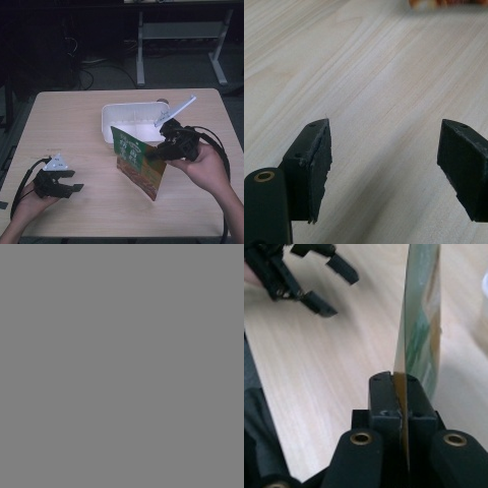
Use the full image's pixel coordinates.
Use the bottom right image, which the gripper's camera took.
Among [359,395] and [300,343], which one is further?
[300,343]

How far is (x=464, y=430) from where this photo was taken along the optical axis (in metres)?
0.283

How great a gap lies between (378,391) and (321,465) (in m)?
0.231

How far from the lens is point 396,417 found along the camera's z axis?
8.0cm

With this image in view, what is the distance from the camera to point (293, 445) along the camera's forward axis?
31.6 cm

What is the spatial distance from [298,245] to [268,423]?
0.257 meters

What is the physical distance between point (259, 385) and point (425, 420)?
111.9 cm

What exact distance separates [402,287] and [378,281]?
3.7 centimetres

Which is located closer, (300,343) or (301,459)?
(301,459)

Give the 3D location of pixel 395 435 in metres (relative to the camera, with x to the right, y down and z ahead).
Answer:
(0.009, 0.020, 0.080)

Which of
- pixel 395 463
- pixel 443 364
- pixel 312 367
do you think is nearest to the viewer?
pixel 395 463

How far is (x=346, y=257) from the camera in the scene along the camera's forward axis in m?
0.420

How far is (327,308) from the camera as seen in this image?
31.3 cm

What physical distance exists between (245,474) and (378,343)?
0.258m

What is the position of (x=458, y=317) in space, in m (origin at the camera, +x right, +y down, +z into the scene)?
(0.112, -0.058, 0.337)

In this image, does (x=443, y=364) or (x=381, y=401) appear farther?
(x=443, y=364)

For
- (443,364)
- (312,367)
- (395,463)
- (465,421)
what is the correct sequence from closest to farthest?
1. (395,463)
2. (465,421)
3. (443,364)
4. (312,367)

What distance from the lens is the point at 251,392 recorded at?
463 millimetres

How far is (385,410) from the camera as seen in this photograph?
0.276 feet

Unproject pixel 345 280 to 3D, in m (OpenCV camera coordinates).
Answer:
(-0.025, -0.106, 0.343)

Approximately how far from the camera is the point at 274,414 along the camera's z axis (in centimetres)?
33.8

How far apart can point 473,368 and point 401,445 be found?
0.254 m

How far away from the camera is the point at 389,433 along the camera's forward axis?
8.0cm
